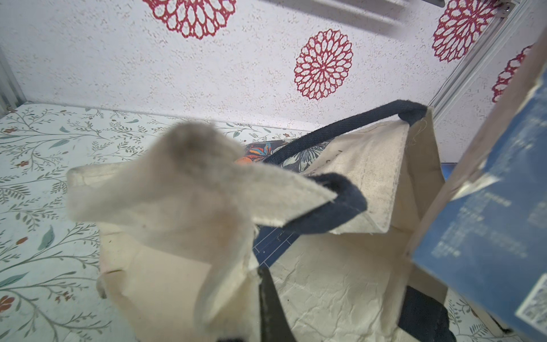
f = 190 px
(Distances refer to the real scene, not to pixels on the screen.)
How long would a straight line from point <310, 54> to point <67, 136> be? 56.3 cm
Work out how far point <72, 251> is from point <467, 128>. 99.6 cm
What is the depth value of point <467, 128>? 61.6 cm
From point <146, 55>, how far is point <49, 161>? 27.9 cm
Need depth of point <72, 251> from the camera. 22.6 cm
Checking: how far is point <310, 54> from my camera right now? 50.1 cm
Find the distance between point <146, 55> and the camera. 44.1 cm
Distance of point <324, 25> from camera < 22 cm? No
